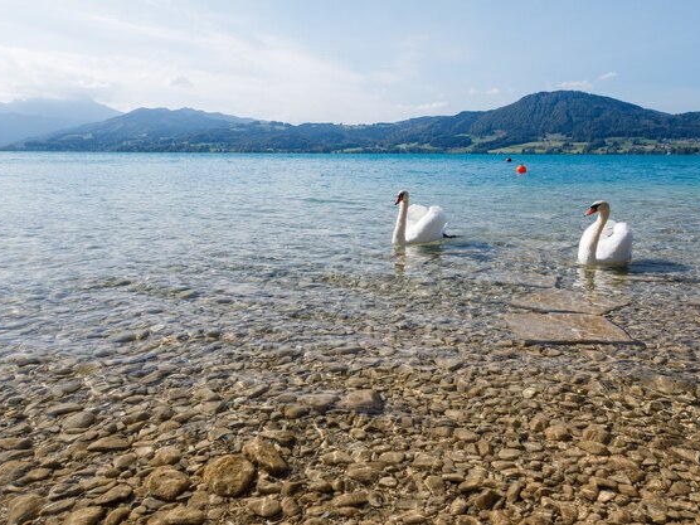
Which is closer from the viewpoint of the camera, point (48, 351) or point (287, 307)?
point (48, 351)

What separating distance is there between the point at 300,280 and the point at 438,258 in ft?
13.6

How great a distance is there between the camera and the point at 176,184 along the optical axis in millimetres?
43293

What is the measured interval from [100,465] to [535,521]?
10.6 feet

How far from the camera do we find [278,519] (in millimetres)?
3496

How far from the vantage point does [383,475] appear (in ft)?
13.0

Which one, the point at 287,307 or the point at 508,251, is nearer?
the point at 287,307

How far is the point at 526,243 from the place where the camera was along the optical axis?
584 inches

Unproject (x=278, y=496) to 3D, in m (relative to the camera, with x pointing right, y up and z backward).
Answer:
(-0.50, -1.67, -3.71)

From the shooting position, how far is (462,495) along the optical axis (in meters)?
3.72

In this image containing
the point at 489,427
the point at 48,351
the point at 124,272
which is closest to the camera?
the point at 489,427

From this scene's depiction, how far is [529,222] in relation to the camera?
19.9 meters

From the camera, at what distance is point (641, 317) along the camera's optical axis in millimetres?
7896

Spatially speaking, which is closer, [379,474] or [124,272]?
[379,474]

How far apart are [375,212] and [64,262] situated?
45.7ft

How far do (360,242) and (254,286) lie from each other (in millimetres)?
5838

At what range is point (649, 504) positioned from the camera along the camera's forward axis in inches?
141

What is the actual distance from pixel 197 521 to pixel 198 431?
3.90ft

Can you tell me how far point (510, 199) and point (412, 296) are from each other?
2312 cm

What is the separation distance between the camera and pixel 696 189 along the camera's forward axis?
3767 cm

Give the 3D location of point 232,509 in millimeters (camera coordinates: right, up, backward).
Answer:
(-806, -1691, -3587)

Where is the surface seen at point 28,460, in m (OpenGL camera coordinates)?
(-2.52, -1.55, -4.14)

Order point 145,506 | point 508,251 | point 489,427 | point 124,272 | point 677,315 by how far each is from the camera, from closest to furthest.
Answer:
1. point 145,506
2. point 489,427
3. point 677,315
4. point 124,272
5. point 508,251
